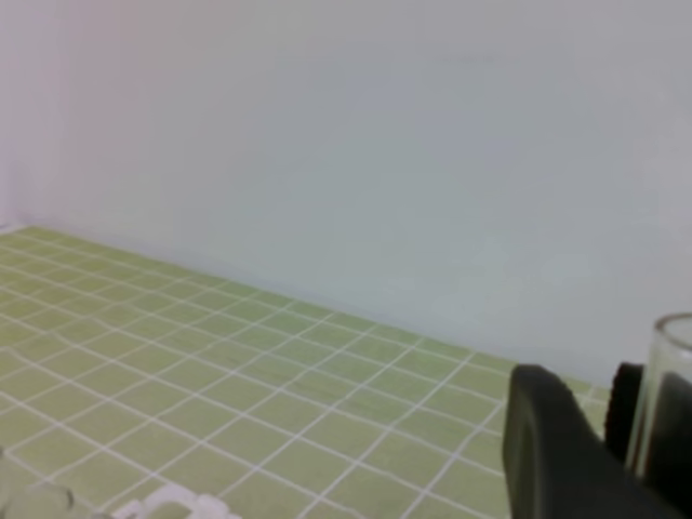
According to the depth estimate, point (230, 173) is 68.6cm from the camera.
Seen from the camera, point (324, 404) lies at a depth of 48.1cm.
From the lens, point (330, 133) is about 59.9cm away.
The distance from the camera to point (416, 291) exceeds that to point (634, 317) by 10.6cm.
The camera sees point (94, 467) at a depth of 41.0cm.
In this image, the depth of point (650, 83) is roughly 43.5cm.
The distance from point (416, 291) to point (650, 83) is 25.1cm.
